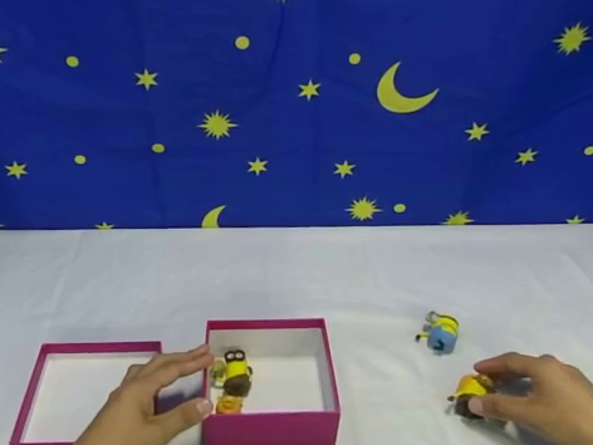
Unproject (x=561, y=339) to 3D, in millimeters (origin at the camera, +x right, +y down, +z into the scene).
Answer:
(276, 136, 661)

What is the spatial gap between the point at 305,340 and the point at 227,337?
7.8 cm

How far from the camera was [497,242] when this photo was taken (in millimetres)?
803

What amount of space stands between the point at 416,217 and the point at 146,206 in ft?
1.181

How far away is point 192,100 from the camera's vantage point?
0.689m

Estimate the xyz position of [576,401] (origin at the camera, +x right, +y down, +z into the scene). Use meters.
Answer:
(0.215, 0.154, 0.490)

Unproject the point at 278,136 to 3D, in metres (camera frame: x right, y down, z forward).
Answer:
(-0.023, -0.117, 0.726)

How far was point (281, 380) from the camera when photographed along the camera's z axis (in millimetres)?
586

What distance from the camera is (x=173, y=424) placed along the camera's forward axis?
459mm

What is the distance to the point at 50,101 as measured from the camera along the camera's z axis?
2.152 feet

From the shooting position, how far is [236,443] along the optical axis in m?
0.525

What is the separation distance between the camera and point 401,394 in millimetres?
592

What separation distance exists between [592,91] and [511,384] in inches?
15.27

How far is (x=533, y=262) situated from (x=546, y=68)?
10.22 inches

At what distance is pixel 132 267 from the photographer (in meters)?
0.729

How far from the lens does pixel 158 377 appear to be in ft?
1.561
